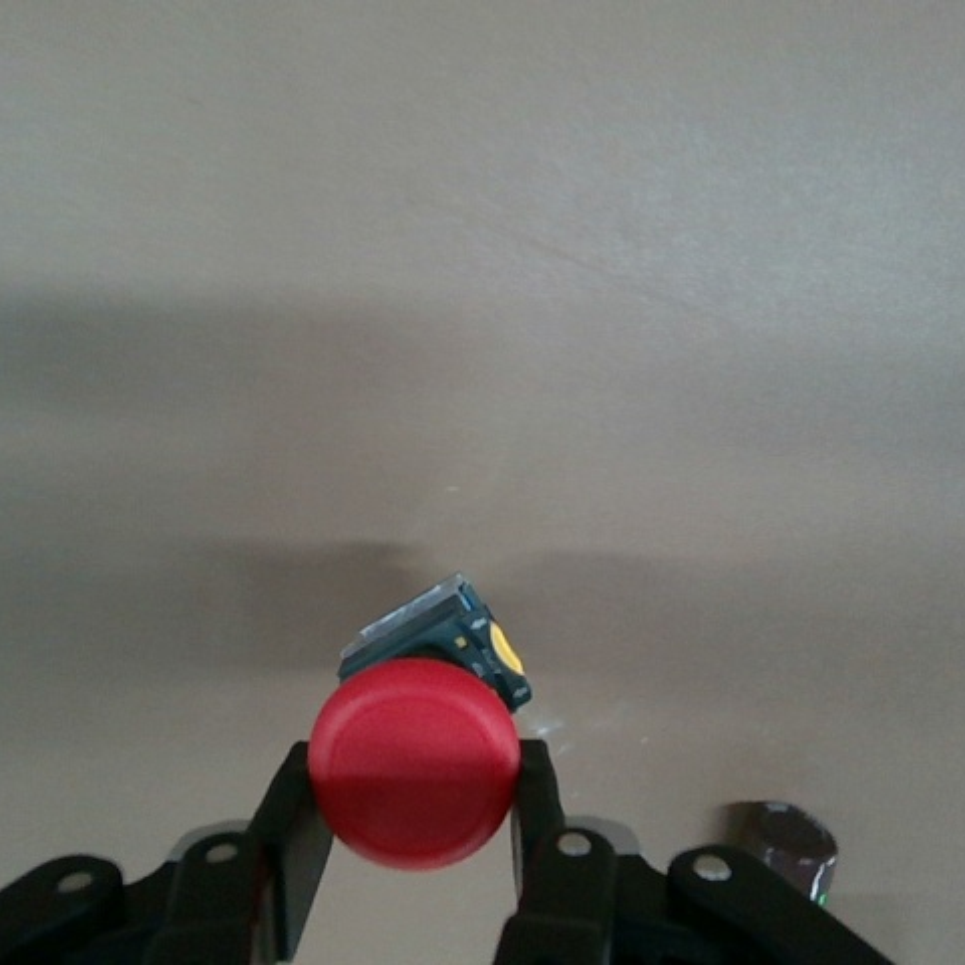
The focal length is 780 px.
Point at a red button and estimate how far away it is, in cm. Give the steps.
Pixel: (415, 744)
Edge pixels: (310, 744), (513, 781)
Size in the image = √((513 - 310)² + (781 - 744)²) = 206 px
True size ≈ 3.7 cm
Depth = focal length · true size / size in the image = 780 · 3.7 / 206 = 14.0 cm
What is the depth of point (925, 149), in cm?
22.3
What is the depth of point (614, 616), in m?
0.253
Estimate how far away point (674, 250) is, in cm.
22.6
